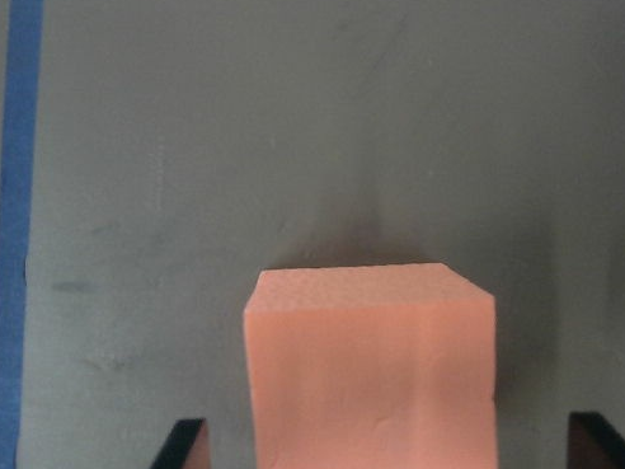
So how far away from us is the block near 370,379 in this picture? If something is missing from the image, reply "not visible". 136 millimeters
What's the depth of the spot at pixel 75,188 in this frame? 189 millimeters
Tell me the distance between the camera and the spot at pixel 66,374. 196 millimeters
